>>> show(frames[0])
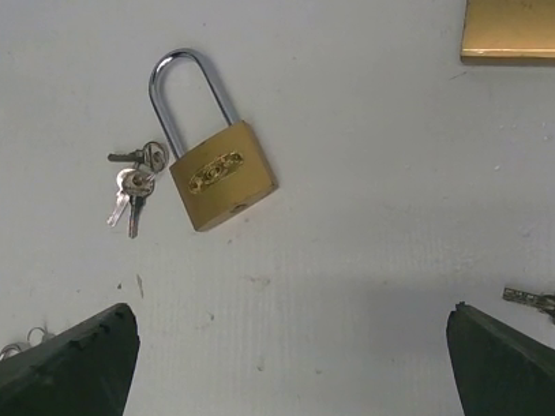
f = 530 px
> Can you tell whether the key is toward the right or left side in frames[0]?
left
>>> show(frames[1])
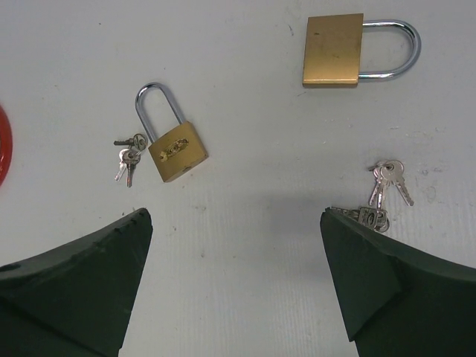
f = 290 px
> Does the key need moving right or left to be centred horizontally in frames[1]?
right
